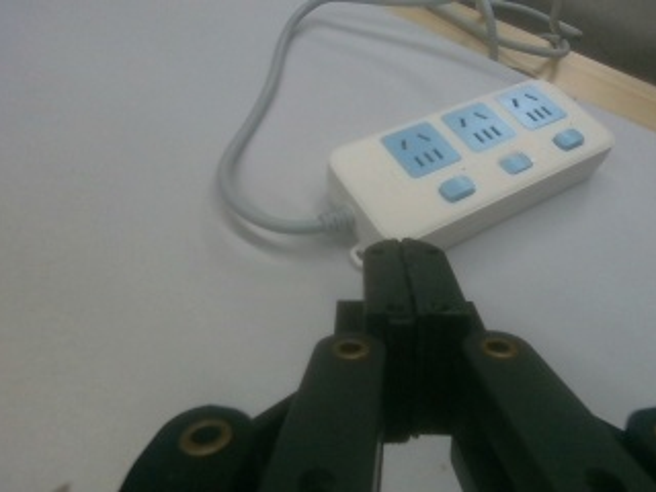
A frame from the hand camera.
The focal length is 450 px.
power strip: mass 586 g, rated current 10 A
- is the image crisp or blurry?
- Blurry
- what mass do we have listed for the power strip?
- 586 g
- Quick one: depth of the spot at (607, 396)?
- Estimated at 7.8 inches.
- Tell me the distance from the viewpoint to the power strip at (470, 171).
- That's 9.2 inches.
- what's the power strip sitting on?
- a pale grey flat surface
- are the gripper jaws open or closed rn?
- The gripper jaws are closed.
